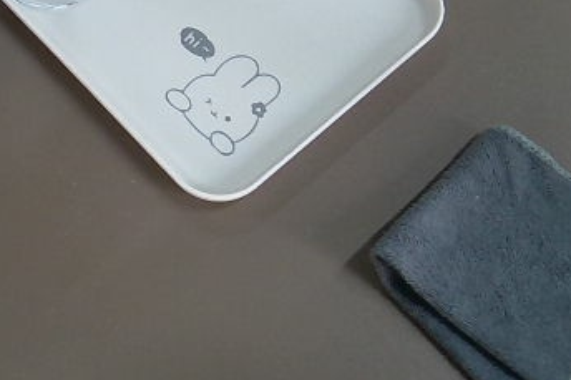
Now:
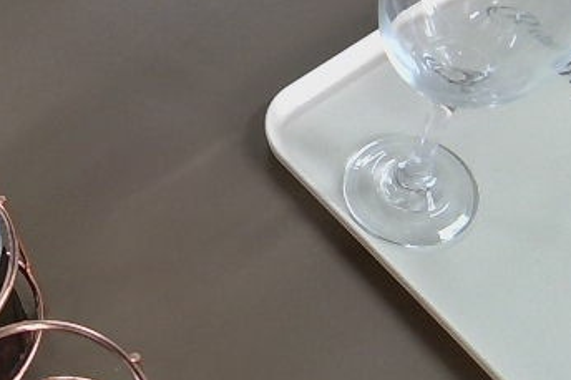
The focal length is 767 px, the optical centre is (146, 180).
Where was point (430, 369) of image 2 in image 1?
[53, 91]
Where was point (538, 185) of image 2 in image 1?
out of view
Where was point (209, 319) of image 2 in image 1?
out of view
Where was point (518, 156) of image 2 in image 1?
out of view
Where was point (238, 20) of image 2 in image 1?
out of view
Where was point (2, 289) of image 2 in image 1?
out of view
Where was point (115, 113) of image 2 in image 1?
out of view
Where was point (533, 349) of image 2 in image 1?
[125, 71]
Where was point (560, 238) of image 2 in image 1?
out of view
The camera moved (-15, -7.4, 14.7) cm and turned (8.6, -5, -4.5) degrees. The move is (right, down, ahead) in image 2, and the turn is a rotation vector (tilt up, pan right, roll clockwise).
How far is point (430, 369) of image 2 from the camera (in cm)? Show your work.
Match in image 1: (53, 91)
Lens distortion: small
Corrected for the turn = (53, 91) rotated by (-8.6, 5, 4.5) degrees = (123, 202)
Shift in x = 123 - 430 = -307 px
Pixels from centre = 123 - 146 = -23 px
Depth = (focal length * move right - pixels from centre * move ahead) / shift = (767 * (-15) - (-23) * 14.7) / (-307) = (-11505 - (-338.1)) / (-307) = -11166.9 / (-307) = 36.4 cm
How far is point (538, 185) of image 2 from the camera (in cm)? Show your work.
Match in image 1: out of view, so can't triangulate
Depth by eye ~ 40.8 cm
